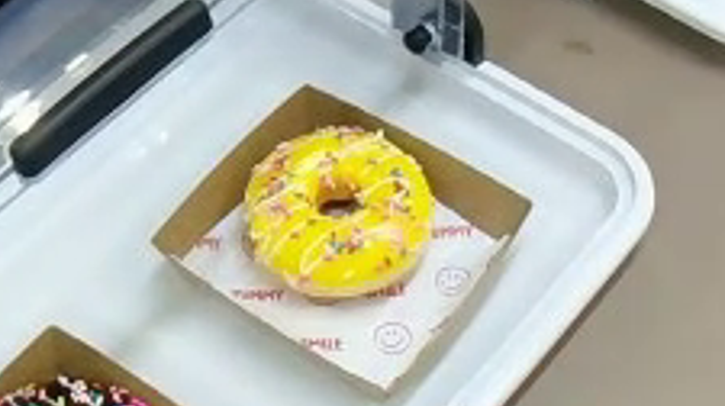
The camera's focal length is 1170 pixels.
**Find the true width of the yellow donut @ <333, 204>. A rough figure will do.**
9 cm

